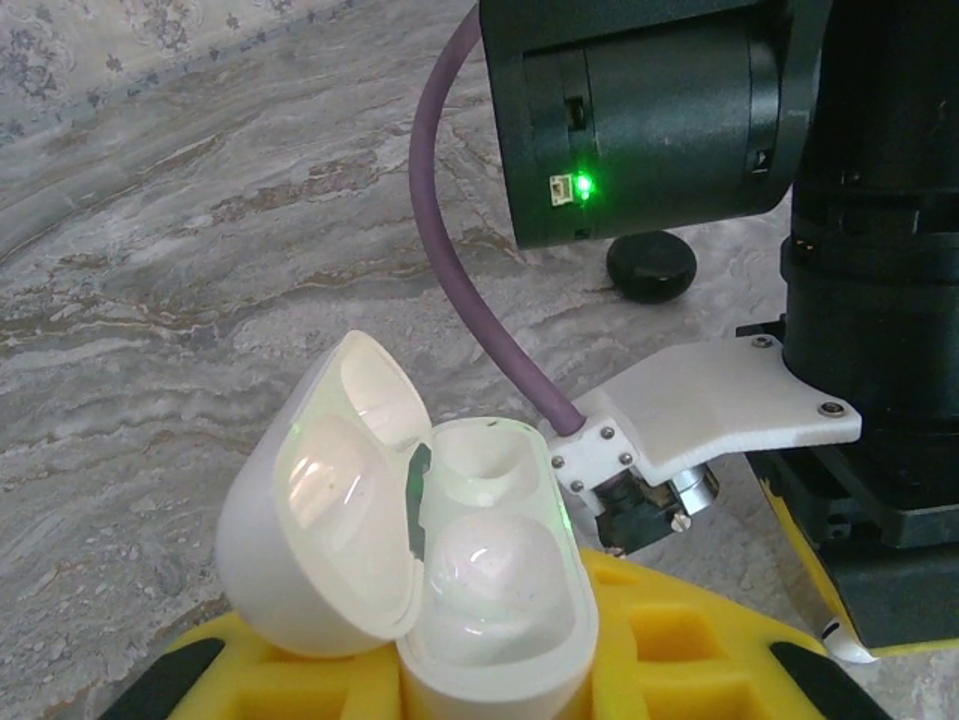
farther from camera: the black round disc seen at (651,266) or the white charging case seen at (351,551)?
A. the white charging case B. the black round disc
B. the black round disc

